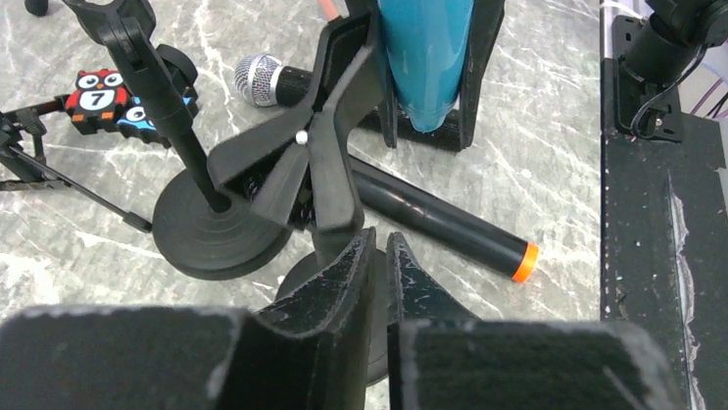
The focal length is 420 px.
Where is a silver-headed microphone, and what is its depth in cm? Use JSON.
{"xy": [260, 67], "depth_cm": 39.3}
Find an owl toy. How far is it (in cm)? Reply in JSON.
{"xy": [98, 101], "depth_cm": 39.6}
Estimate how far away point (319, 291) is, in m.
0.091
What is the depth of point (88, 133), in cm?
39.7
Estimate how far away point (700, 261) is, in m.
0.366
